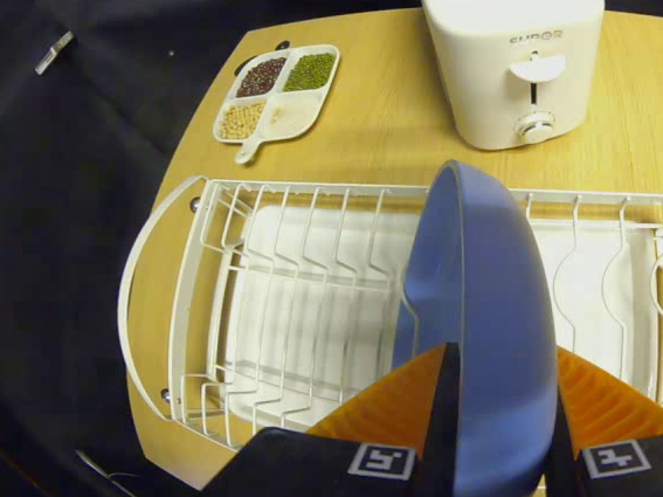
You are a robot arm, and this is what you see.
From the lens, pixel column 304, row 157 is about 15.2 inches away.
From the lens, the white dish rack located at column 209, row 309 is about 14.7 inches away.
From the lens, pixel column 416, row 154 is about 13.2 inches away.
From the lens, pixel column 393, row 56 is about 15.1 inches away.
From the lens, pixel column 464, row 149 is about 12.6 inches away.
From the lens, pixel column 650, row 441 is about 2.1 inches away.
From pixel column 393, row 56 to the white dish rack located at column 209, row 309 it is 14.4 inches.
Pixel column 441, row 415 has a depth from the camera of 3.7 inches.
